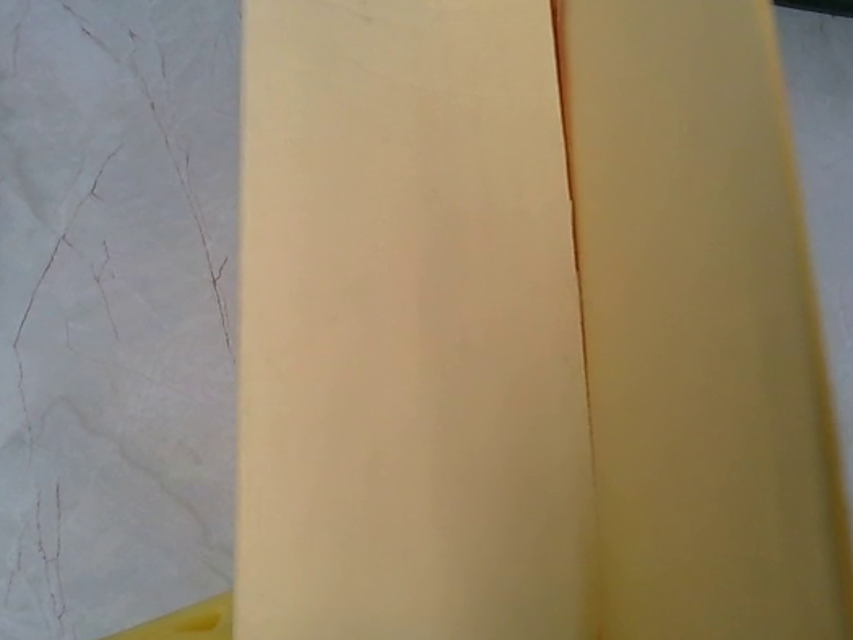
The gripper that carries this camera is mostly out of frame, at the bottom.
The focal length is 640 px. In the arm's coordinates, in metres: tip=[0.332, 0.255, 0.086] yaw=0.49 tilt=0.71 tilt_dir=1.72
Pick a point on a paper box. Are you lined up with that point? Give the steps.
Paper box: at (517, 398)
Going straight down, the gripper lands at: (420, 624)
Offset right in the image ≈ 0.004 m
Offset up in the image ≈ 0.029 m
Image right, in the arm's axes = (cos(yaw), sin(yaw)) = (cos(0.49), sin(0.49)) = (0.882, 0.471)
Image up, in the arm's axes = (-sin(yaw), cos(yaw)) = (-0.471, 0.882)
Move = offset right × image right + offset up × image up = 0.004 × (0.882, 0.471) + 0.029 × (-0.471, 0.882) = (-0.010, 0.027) m
Goal = tip + move = (0.332, 0.255) + (-0.010, 0.027) = (0.322, 0.282) m
Length of the move = √((-0.010)² + 0.027²) = 0.029 m
Lined up (within 0.02 m)? 0.029 ≥ 0.02, so no
